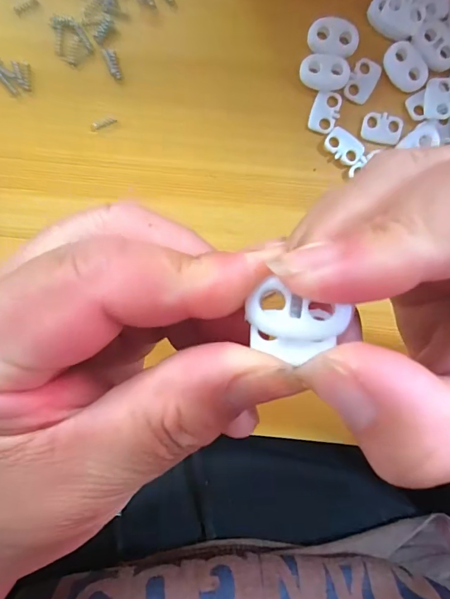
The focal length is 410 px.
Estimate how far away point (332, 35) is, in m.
0.179
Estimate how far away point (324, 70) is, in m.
0.184
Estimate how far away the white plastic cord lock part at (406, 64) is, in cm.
18.4
